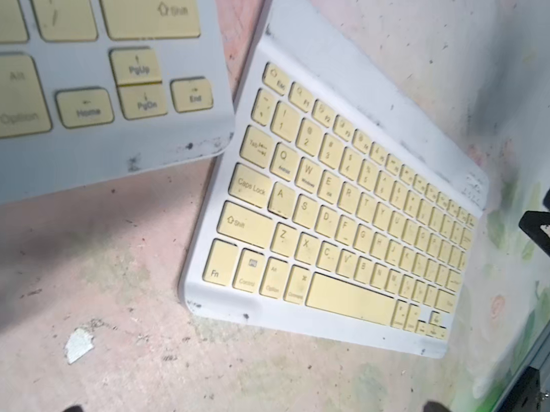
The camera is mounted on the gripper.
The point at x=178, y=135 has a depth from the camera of 113 millimetres.
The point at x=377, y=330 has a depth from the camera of 231 millimetres.
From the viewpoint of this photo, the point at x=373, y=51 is 199 millimetres away.
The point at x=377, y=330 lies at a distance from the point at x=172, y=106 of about 192 millimetres.
